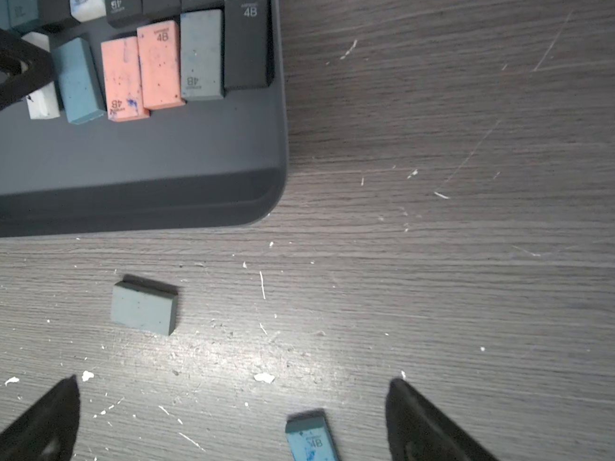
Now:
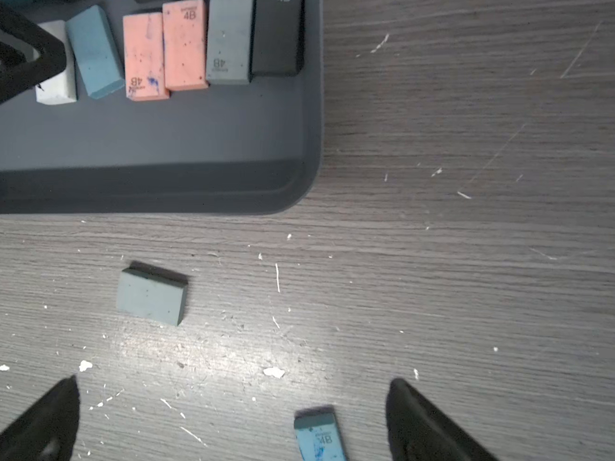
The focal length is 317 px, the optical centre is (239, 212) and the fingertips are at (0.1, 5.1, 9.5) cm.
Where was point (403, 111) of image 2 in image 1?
[375, 114]
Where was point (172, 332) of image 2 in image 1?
[166, 341]
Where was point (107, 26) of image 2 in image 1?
[88, 53]
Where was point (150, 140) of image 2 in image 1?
[133, 158]
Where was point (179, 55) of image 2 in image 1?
[155, 76]
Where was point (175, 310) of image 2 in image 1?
[165, 320]
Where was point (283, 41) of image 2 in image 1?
[252, 55]
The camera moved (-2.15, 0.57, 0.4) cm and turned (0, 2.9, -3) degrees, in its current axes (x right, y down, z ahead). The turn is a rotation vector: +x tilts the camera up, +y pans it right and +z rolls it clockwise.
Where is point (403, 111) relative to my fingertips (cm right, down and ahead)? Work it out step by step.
In image 1: (375, 114)
Lens distortion: small
With the camera's turn undone = (375, 114) rotated by (0, -2.9, 3) degrees = (361, 123)
Shift in x = 361 − 403 = -42 px
Pixels from centre = 361 − 239 = 122 px
Depth = (focal length × move right − pixels from centre × move ahead) / shift = (317 × (-2.15) − 122 × 0.4) / (-42) = (-681.55 − 48.8) / (-42) = -730.35 / (-42) = 17.4 cm
Right of the camera ≈ 9.0 cm
Down from the camera ≈ -5.2 cm
From the fingertips = (right, down, depth) − fingertips = (9.0, -5.2, 17.4) − (0.1, 5.1, 9.5) = (8.9, -10.3, 7.9) cm
Would the fingertips close on that exact spot? no
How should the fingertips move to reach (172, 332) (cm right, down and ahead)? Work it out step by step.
In image 1: (166, 341)
Lens distortion: small
With the camera's turn undone = (166, 341) rotated by (0, -2.9, 3) degrees = (142, 338)
Shift in x = 142 − 172 = -30 px
Pixels from centre = 142 − 239 = -97 px
Depth = (focal length × move right − pixels from centre × move ahead) / shift = (317 × (-2.15) − (-97) × 0.4) / (-30) = (-681.55 − (-38.8)) / (-30) = -642.75 / (-30) = 21.4 cm
Right of the camera ≈ -4.5 cm
Down from the camera ≈ 7.6 cm
From the fingertips = (right, down, depth) − fingertips = (-4.5, 7.6, 21.4) − (0.1, 5.1, 9.5) = (-4.6, 2.5, 11.9) cm
Would the fingertips close on that exact spot? no
